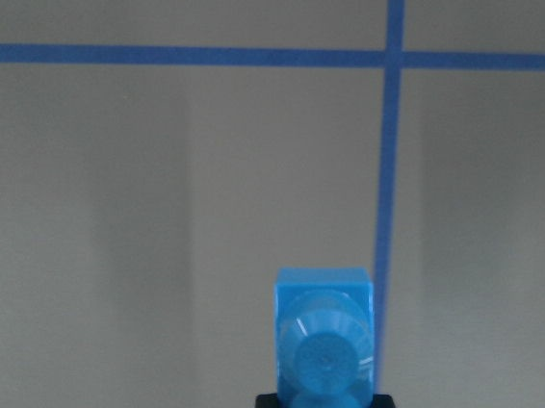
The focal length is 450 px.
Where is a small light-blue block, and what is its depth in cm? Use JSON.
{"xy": [324, 304], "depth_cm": 15.2}
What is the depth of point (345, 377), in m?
0.143
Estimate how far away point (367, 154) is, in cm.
27.1
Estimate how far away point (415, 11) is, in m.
0.259
